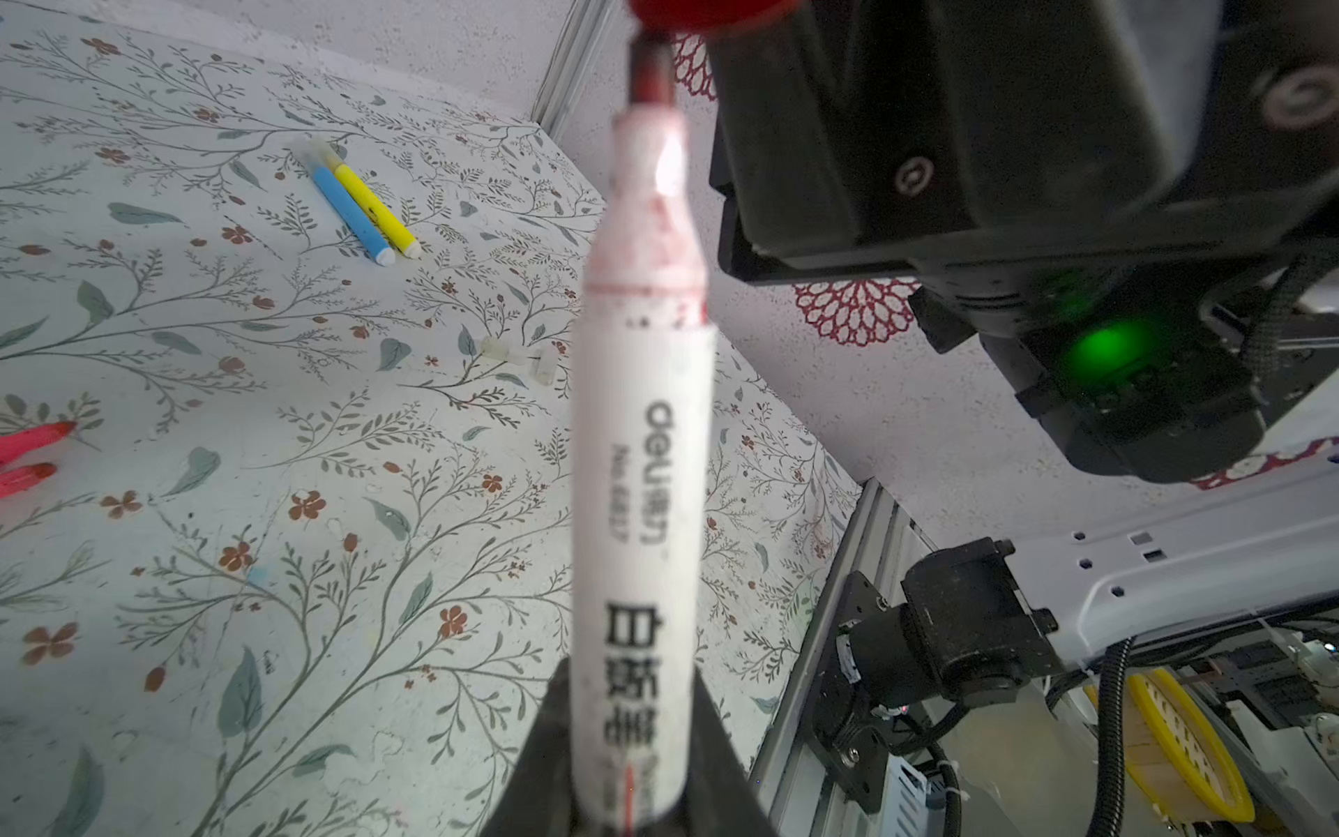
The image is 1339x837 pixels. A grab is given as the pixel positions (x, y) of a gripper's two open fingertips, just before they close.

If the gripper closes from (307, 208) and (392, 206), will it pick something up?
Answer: Yes

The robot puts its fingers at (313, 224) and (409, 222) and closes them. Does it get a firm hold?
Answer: Yes

